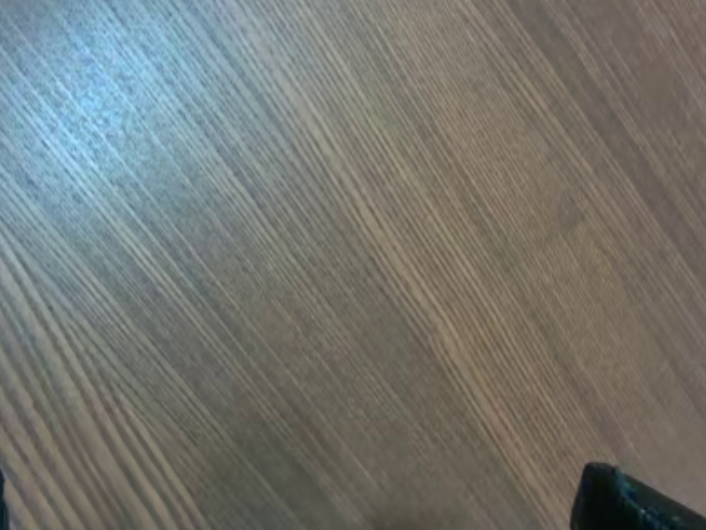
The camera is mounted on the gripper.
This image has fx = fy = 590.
In the real scene, point (648, 200) and point (129, 186) are separated by 25cm, point to point.
From where the picture was taken, point (26, 153) is about 22cm away.
The distance between the lens and point (129, 186) is 24cm.
Point (115, 438) has a depth from the camera of 23cm.
